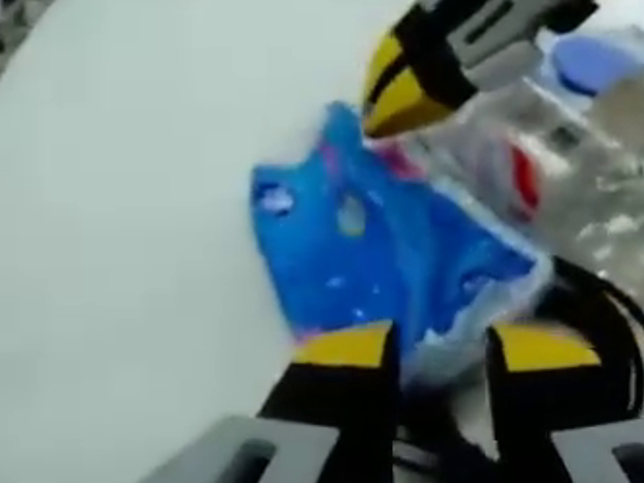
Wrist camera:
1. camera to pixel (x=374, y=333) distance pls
Around 111 mm
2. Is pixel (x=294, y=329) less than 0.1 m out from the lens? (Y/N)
N
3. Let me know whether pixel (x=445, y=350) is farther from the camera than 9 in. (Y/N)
N
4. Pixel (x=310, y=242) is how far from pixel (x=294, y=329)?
Around 41 mm
